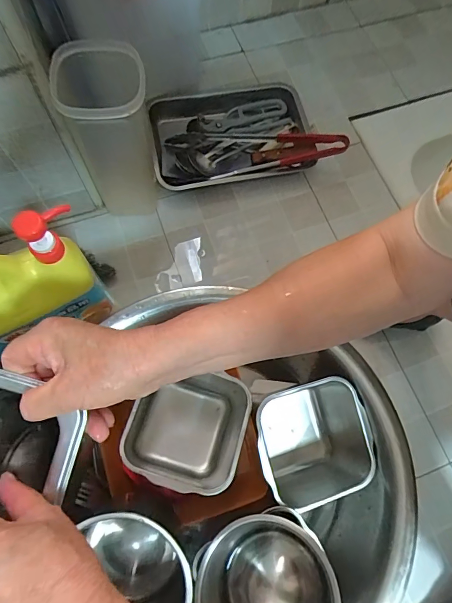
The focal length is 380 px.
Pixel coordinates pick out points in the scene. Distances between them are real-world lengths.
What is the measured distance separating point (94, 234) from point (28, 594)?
2.028 ft

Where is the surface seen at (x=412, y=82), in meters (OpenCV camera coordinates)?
(0.434, -0.509, 0.880)

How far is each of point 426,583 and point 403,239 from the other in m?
0.530

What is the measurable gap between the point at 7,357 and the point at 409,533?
45.6 centimetres

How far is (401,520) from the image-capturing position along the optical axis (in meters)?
0.436

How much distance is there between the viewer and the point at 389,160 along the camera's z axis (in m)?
0.791

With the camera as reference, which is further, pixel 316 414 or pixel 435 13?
pixel 435 13

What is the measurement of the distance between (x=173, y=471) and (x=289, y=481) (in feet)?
0.534

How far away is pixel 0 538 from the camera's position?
0.683 feet

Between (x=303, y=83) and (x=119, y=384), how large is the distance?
2.815 feet

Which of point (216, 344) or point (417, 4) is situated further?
point (417, 4)

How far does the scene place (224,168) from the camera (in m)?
0.743

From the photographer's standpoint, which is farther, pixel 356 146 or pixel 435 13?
pixel 435 13

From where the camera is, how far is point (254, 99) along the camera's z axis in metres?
0.788

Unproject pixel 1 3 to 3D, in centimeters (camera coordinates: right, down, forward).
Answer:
(-22.6, -29.9, 38.1)

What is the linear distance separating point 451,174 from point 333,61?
787 mm

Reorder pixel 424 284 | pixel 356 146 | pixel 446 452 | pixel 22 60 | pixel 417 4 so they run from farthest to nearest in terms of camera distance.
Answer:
pixel 417 4
pixel 356 146
pixel 446 452
pixel 22 60
pixel 424 284

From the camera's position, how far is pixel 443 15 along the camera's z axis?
938mm

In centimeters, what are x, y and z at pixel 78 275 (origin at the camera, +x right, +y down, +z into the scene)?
(-17.4, -3.1, 44.9)

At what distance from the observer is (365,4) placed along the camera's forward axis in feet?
3.062

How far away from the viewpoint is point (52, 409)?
259 millimetres

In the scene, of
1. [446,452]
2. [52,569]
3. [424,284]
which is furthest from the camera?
[446,452]

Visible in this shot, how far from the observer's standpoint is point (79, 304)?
1.624 ft
